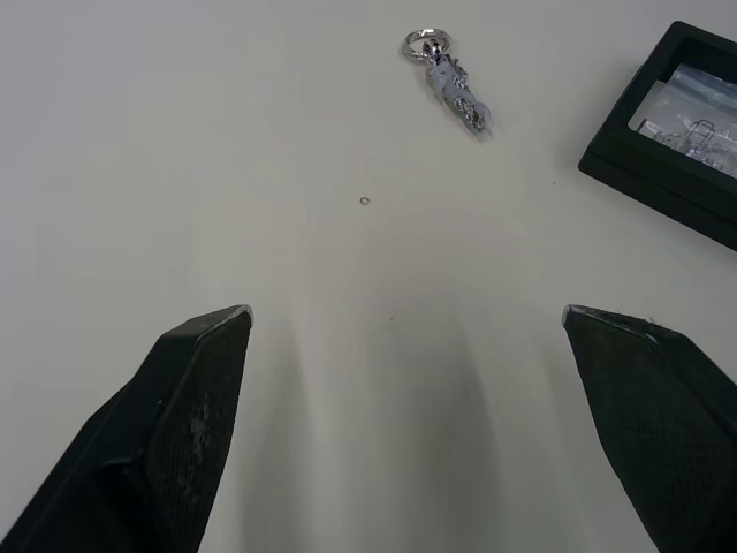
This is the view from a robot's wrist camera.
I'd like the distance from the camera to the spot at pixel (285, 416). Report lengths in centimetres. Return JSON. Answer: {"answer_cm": 13.1}
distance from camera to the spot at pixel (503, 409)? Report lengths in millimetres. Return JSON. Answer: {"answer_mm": 129}
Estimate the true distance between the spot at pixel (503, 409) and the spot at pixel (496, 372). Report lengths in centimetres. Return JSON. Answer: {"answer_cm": 1.1}
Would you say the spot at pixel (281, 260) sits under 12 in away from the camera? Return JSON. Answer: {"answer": true}
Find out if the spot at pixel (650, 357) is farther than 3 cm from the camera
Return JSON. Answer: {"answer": true}
